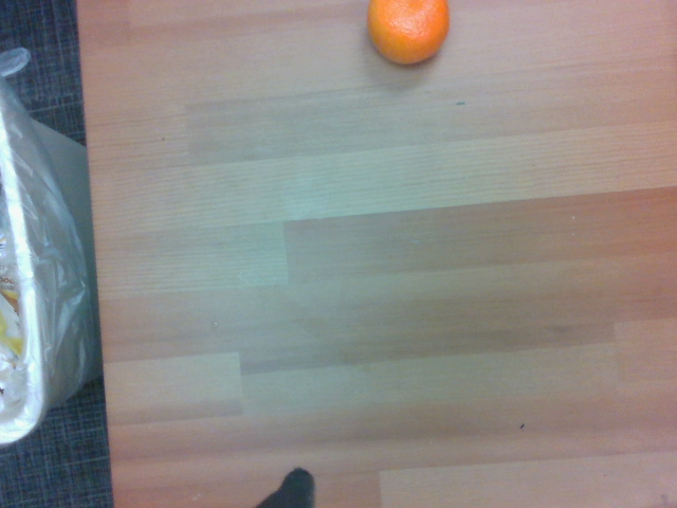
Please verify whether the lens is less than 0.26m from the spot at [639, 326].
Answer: No.
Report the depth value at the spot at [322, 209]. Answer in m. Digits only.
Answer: 0.44
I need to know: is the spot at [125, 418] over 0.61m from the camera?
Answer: No.
